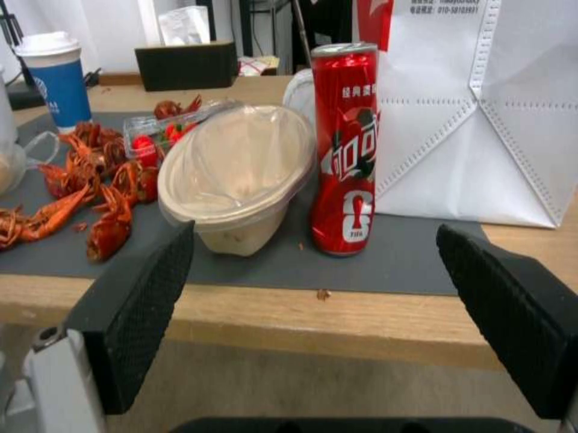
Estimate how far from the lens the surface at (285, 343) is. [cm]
23.6 cm from the camera.

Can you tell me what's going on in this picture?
A gripper's two black fingers face a wooden table holding crayfish, a beige bowl with clear plastic over it, a tall red can, a lidded paper cup and a large white bag.

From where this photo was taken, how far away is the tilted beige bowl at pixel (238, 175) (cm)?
33.0 cm or so.

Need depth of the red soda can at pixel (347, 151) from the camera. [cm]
It's roughly 23.9 cm from the lens.

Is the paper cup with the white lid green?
No, it's blue.

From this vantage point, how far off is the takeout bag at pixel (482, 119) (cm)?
The takeout bag at pixel (482, 119) sits about 27.4 cm away.

